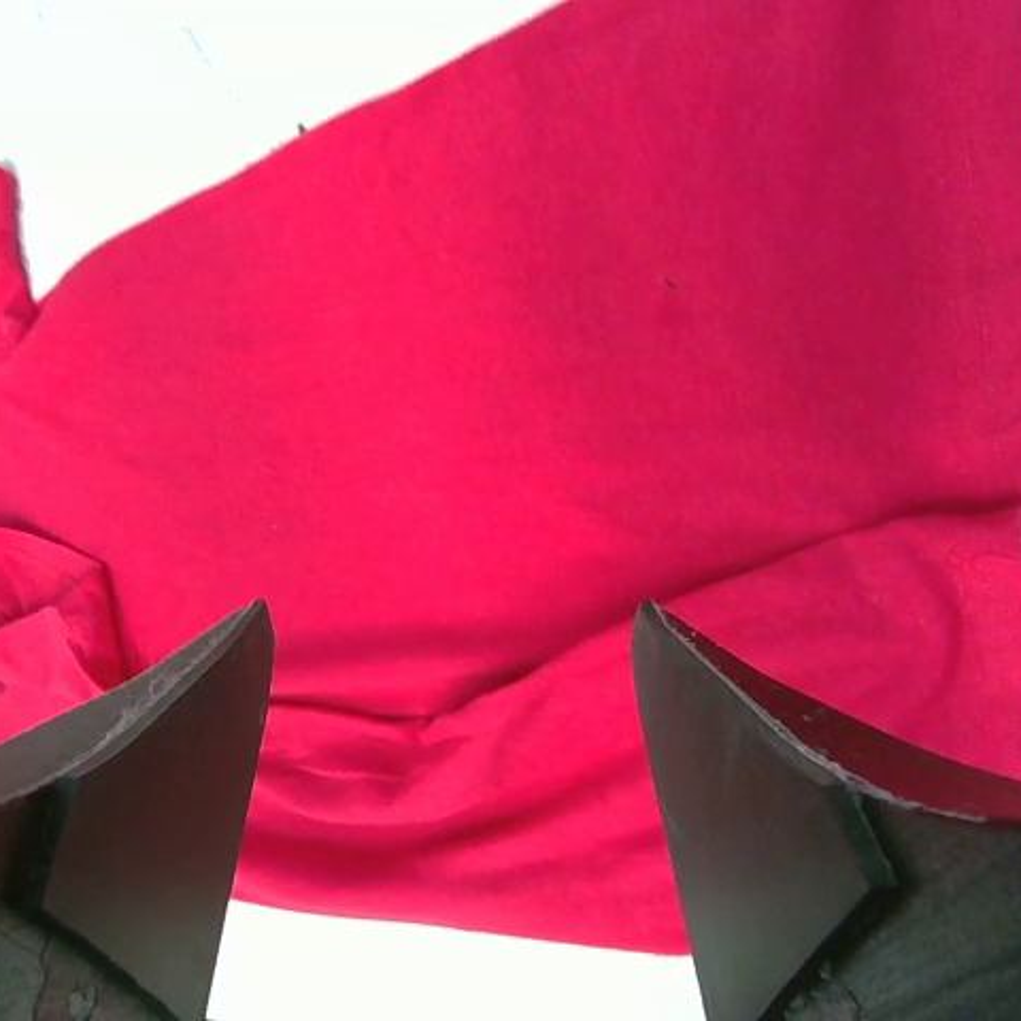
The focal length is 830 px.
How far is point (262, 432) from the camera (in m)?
0.330
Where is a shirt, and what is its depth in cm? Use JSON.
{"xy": [528, 362], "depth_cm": 26.9}
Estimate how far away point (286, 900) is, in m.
0.372
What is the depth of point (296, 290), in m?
0.307
